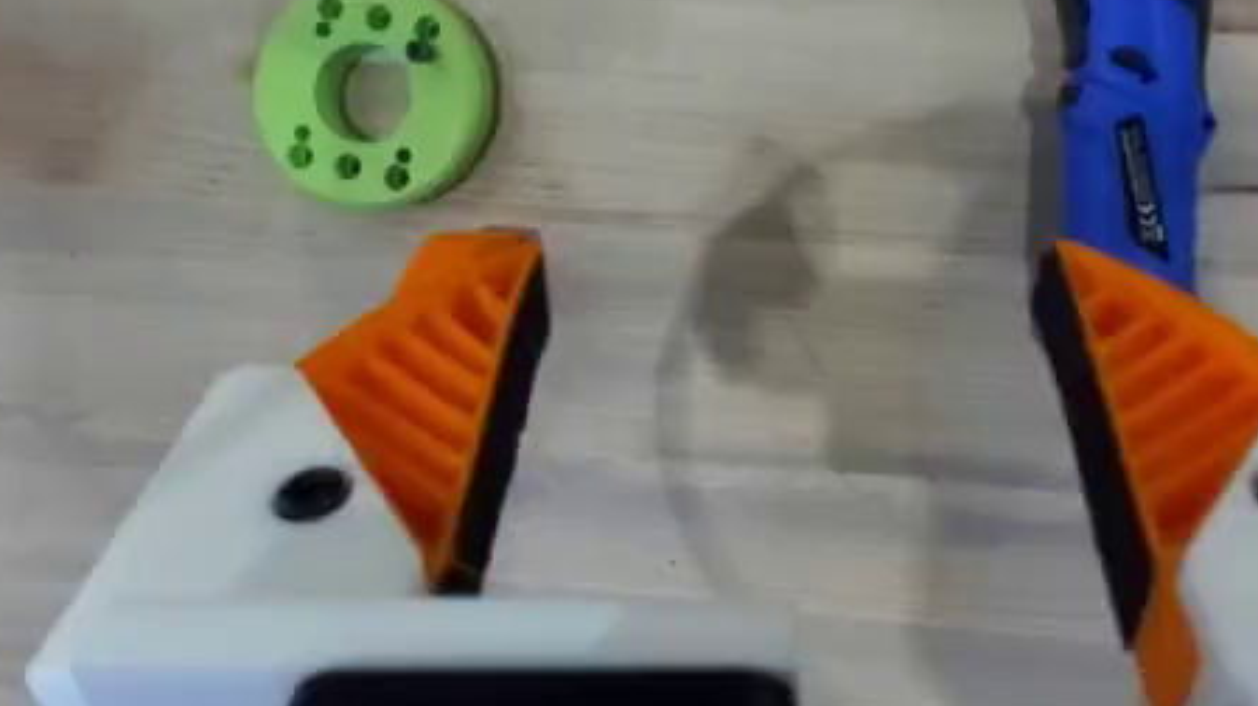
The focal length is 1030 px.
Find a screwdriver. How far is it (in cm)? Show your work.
Pixel: (1136, 43)
Edges: (1061, 55), (1204, 51)
Size in the image = √((1204 − 1061)² + (55 − 51)²) = 143 px
Real size ≈ 4.8 cm
Distance = focal length × real size ÷ size in the image = 1030 × 4.8 ÷ 143 = 34.6 cm
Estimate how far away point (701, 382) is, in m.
0.403
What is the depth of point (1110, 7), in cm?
35.7
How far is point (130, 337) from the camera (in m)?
0.415
